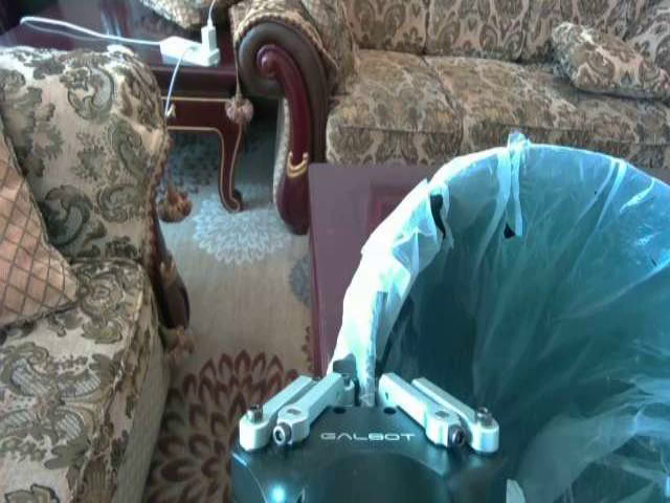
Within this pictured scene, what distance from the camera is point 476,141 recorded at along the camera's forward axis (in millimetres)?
1326

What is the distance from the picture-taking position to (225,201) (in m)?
1.468

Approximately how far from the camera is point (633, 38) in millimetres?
1765

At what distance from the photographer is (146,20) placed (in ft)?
4.919

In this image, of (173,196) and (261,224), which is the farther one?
(261,224)

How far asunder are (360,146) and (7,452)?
3.625 ft

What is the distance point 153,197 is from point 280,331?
0.558 metres

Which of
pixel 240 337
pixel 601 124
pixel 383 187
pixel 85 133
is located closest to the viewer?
pixel 85 133

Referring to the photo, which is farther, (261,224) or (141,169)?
(261,224)

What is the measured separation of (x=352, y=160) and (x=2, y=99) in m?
0.954

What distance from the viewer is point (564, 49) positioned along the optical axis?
161.6 centimetres

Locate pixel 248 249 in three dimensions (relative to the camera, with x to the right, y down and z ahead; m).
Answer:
(-0.369, -0.011, 1.386)

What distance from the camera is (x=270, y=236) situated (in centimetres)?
143.4

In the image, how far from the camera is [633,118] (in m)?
1.424

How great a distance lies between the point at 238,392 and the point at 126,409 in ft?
1.542

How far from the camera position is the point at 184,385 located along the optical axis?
105.0 cm

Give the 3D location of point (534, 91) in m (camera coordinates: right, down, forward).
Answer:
(0.841, -0.522, 1.458)

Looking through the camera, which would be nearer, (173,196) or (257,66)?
(173,196)

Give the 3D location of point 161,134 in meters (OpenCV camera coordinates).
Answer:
(-0.399, -0.199, 0.761)

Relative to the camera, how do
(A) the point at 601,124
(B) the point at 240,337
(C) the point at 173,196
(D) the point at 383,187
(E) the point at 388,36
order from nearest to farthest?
(D) the point at 383,187
(C) the point at 173,196
(B) the point at 240,337
(A) the point at 601,124
(E) the point at 388,36

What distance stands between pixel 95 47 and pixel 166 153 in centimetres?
81.2

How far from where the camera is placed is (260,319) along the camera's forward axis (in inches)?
47.51

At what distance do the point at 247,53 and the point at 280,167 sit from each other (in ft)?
1.119
